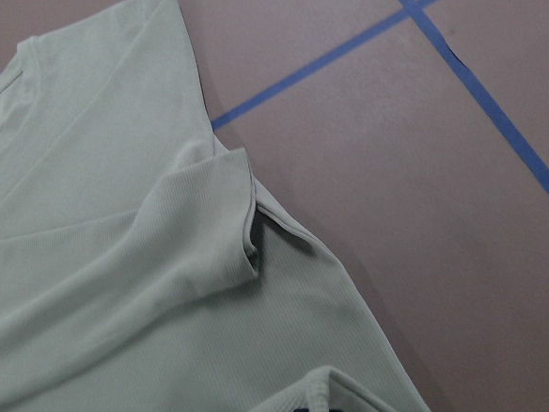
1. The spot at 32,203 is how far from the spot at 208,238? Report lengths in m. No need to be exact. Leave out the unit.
0.19
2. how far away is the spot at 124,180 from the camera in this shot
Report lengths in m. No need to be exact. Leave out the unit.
0.37
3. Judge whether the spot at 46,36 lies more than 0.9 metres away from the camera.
No
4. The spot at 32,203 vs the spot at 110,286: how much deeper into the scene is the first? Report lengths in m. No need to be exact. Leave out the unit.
0.05
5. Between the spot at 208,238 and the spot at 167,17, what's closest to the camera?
spot at 208,238
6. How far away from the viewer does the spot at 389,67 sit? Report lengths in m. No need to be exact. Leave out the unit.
0.33
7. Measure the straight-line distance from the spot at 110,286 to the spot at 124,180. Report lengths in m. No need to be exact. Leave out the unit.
0.09
